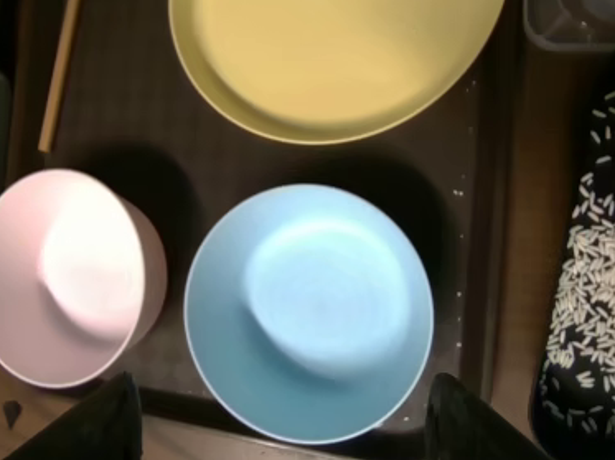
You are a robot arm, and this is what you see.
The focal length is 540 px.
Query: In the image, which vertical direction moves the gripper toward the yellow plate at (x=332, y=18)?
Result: up
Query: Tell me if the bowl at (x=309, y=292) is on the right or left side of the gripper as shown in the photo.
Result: right
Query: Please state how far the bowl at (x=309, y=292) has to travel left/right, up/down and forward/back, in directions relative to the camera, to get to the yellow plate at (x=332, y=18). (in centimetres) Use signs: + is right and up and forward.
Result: (1.4, 15.3, 0.8)
